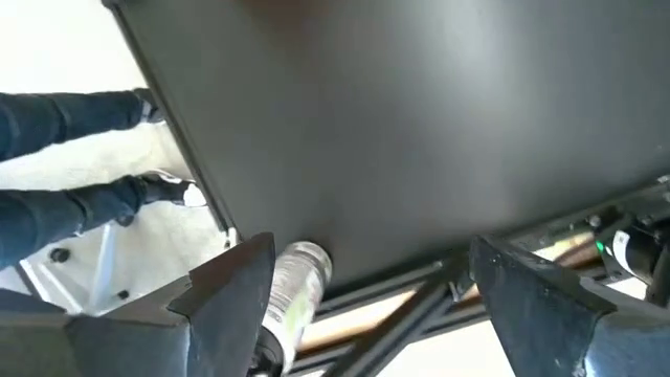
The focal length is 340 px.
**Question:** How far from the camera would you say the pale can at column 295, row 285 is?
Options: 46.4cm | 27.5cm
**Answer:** 27.5cm

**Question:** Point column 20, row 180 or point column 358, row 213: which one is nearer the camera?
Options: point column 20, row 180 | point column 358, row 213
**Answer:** point column 358, row 213

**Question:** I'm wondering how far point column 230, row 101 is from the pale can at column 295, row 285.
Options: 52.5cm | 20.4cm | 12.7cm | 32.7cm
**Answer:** 20.4cm

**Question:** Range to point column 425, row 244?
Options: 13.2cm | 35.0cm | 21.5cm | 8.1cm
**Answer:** 35.0cm

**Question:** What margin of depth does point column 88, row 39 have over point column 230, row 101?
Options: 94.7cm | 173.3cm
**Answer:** 94.7cm

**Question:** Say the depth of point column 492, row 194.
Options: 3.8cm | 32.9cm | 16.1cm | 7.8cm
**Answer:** 32.9cm

